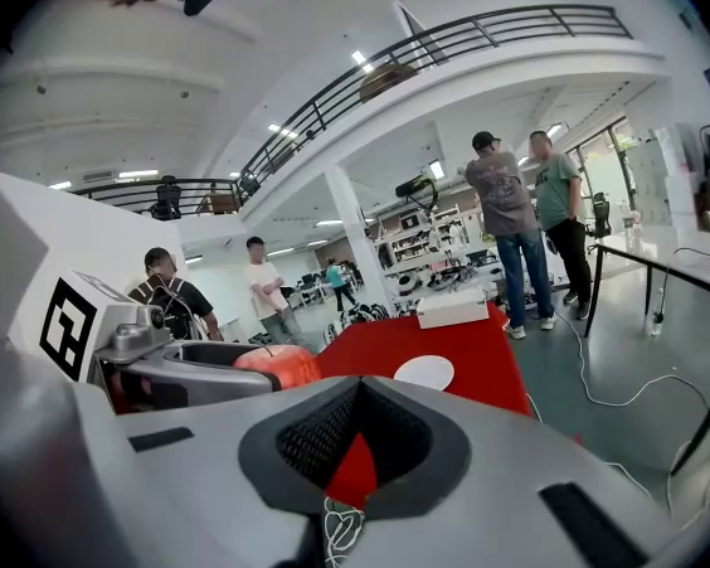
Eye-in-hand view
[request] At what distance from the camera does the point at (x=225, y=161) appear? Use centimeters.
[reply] Maybe 489.8 centimeters.
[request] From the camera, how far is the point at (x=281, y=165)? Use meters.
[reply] About 3.161 meters from the camera.
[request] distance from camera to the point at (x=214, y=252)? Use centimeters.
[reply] It's roughly 420.8 centimeters from the lens.
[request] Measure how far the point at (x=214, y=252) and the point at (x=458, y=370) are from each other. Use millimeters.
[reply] Estimated: 5446 millimeters.
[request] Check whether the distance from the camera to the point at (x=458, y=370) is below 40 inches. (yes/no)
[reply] Yes
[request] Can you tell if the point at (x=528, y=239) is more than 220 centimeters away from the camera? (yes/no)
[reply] No
